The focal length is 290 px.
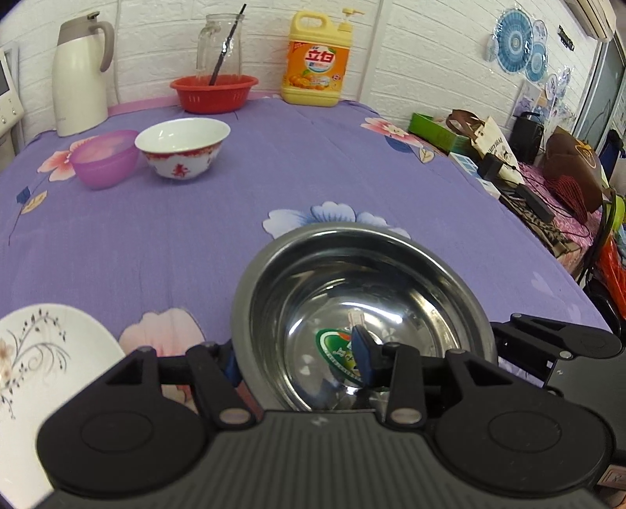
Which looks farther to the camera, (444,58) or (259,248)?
(444,58)

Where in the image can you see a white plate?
(47, 352)

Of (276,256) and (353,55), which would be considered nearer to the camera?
(276,256)

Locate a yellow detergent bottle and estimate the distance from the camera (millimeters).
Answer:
(317,63), 550 millimeters

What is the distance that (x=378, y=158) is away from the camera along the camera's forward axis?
17.04 inches

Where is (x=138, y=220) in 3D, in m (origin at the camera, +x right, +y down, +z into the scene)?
(-0.180, -0.039, 0.242)

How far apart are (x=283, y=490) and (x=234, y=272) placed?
19.3 centimetres

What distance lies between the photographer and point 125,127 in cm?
41.2

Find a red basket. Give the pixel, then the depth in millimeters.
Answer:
[214, 92], 447 millimeters

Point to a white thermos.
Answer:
[80,74]

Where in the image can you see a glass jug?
(219,47)

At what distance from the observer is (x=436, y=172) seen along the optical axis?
1.462 feet

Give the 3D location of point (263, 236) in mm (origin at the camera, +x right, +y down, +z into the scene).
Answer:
(-53, -21, 256)

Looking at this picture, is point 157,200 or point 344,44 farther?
point 344,44

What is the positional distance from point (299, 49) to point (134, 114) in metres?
0.388

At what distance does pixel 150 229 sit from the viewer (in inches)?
9.30

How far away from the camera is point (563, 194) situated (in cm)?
81.5

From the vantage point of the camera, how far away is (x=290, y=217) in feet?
0.928

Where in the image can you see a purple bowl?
(104,159)

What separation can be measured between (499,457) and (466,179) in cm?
49.3

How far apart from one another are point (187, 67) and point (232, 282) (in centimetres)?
62.1

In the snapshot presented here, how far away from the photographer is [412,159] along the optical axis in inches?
18.22

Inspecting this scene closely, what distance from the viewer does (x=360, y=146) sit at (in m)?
0.459
